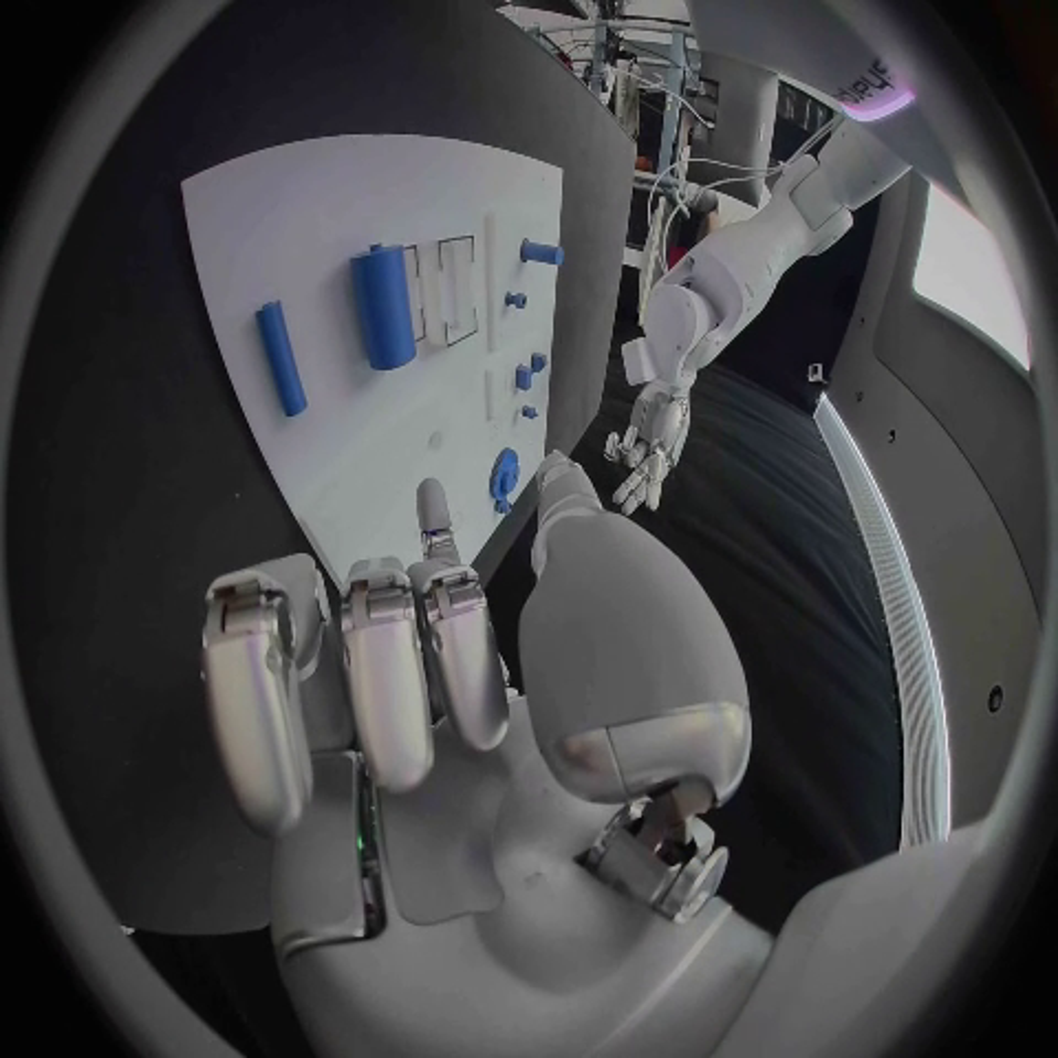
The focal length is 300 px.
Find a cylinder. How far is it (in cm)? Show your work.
Pixel: (380, 305)
Endpoints: (376, 245), (390, 370)
Size in the image = sqrt((390 - 376)^2 + (370 - 245)^2) = 126 px
True size: about 6.2 cm
Distance from the camera = focal length * true size / size in the image = 300 * 6.2 / 126 = 14.8 cm
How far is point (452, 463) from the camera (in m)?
0.30
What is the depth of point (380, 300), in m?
0.14
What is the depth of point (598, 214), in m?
0.40
